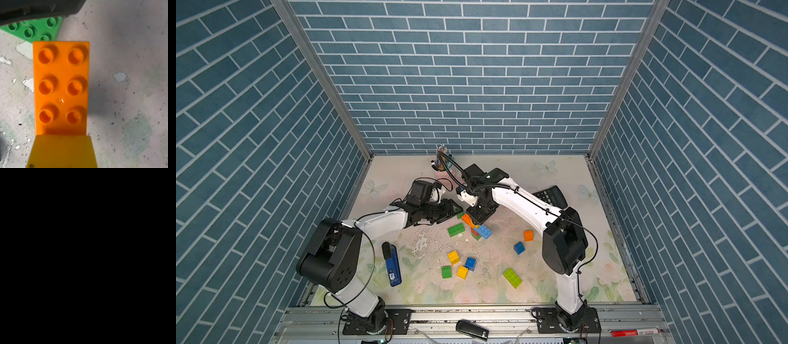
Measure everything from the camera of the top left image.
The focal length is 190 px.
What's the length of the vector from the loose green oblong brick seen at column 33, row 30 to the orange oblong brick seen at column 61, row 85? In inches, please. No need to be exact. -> 4
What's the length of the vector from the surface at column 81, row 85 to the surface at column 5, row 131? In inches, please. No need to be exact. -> 6
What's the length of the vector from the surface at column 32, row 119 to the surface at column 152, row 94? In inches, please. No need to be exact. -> 5
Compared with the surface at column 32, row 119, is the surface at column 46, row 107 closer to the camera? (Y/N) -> Y.
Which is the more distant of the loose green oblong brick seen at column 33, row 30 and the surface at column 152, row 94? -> surface at column 152, row 94
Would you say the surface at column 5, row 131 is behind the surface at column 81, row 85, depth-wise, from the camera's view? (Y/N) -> Y.
